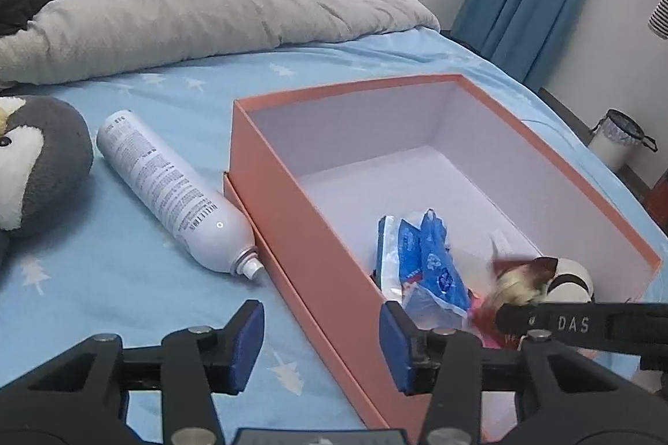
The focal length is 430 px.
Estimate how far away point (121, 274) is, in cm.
35.8
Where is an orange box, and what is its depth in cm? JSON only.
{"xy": [322, 161], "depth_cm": 48.8}
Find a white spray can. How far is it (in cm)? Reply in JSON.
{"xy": [196, 213], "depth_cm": 36.5}
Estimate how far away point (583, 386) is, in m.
0.073
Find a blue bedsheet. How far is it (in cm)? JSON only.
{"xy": [109, 271], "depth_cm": 35.7}
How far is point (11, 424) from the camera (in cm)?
5.2
